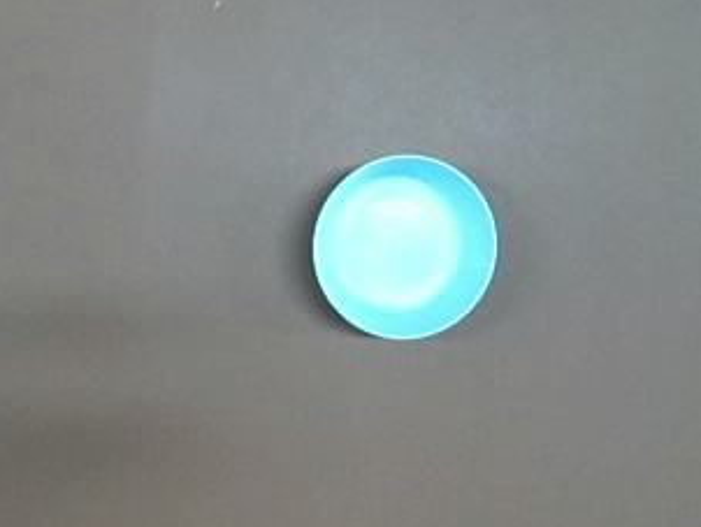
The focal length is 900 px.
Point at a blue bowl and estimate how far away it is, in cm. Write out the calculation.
Pixel: (407, 230)
Endpoints: (314, 247), (495, 247)
Apparent size = 495 - 314 = 181 px
Actual size ~ 12.1 cm
Depth = focal length * actual size / apparent size = 900 * 12.1 / 181 = 60.2 cm
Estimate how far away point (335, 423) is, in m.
0.64
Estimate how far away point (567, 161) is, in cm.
62.4
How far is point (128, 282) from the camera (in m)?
0.63
